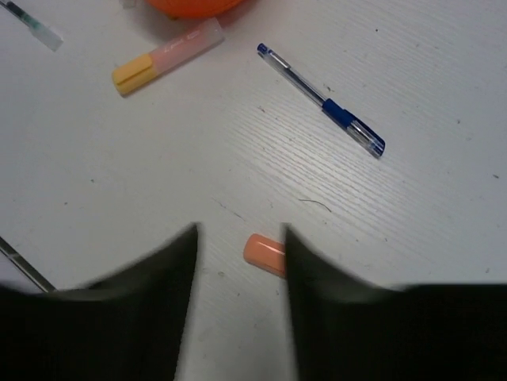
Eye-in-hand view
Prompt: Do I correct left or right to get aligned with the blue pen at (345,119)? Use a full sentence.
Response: To reach the blue pen at (345,119), the hand has to go right.

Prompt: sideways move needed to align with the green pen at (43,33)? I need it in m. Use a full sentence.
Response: The lateral offset of the green pen at (43,33) from the gripper fingertips is 0.228 m to the left.

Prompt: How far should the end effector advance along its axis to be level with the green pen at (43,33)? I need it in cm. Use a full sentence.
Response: In the gripper's forward direction, the gap from the tips to the green pen at (43,33) measures 26.9 cm.

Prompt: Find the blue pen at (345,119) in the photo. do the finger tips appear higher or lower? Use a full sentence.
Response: In the photo, the finger tips appear lower than the blue pen at (345,119).

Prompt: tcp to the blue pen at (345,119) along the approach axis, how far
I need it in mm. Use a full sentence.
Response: Along the gripper's pointing direction, the blue pen at (345,119) lies ahead of the fingertips by 133 mm.

